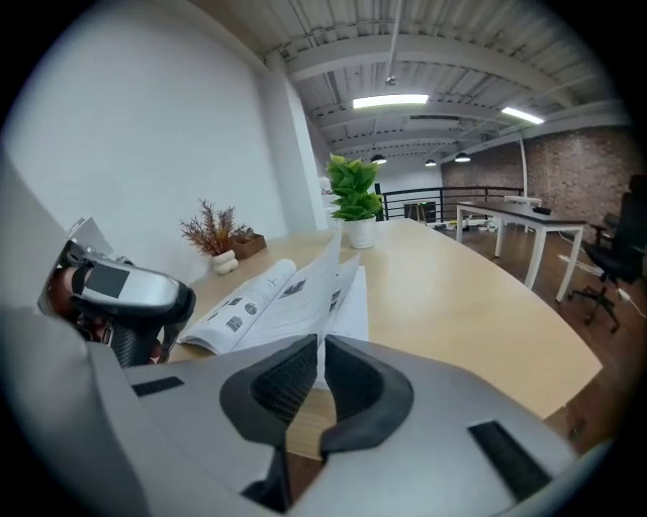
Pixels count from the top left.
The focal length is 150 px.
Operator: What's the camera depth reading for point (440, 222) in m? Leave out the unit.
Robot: 3.39
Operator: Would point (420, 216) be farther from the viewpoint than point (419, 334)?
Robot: yes
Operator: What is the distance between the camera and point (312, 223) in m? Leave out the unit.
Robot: 1.55
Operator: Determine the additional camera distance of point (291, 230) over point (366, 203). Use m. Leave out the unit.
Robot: 1.16
